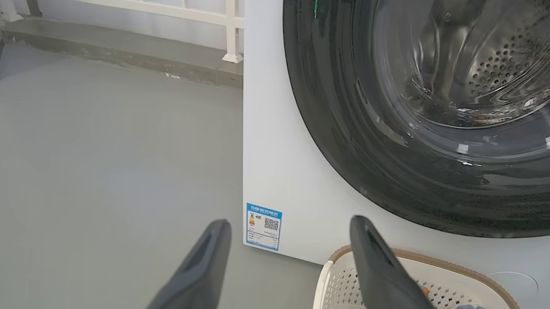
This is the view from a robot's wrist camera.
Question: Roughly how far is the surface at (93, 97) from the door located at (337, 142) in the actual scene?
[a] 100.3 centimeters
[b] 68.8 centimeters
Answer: a

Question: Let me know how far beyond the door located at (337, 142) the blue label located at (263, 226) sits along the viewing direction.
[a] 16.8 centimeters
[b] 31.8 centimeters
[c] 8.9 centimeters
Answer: a

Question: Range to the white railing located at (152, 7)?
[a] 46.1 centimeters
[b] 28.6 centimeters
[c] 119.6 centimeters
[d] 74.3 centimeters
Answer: c

